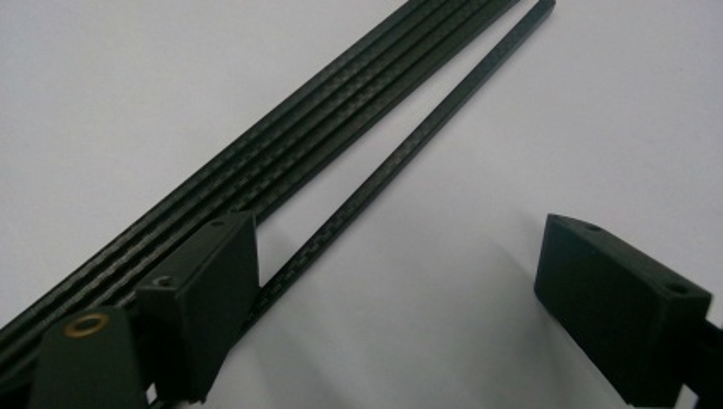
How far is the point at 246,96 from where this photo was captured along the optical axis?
13.4 centimetres

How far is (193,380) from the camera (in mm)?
63

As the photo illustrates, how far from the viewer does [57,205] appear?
117 millimetres

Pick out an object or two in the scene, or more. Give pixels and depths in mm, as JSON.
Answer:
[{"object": "single thinner rod", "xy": [410, 145], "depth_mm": 124}]

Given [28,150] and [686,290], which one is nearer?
[686,290]

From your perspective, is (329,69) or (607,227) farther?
(329,69)

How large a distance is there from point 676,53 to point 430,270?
0.432 feet

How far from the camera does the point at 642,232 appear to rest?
0.111m

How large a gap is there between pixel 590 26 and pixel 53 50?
0.703 feet

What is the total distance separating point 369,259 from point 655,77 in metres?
0.127

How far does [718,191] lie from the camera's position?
11.6 cm

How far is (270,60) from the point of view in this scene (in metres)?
0.142

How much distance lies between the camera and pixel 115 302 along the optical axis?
102 mm

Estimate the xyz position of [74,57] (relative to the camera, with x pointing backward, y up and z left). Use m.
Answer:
(-0.144, 0.058, 0.112)

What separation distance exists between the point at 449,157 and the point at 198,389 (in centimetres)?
9.5

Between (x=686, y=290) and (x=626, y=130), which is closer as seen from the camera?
(x=686, y=290)

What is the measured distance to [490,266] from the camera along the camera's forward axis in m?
0.107

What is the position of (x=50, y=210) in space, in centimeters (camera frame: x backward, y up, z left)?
(-11.6, -0.2, 9.8)
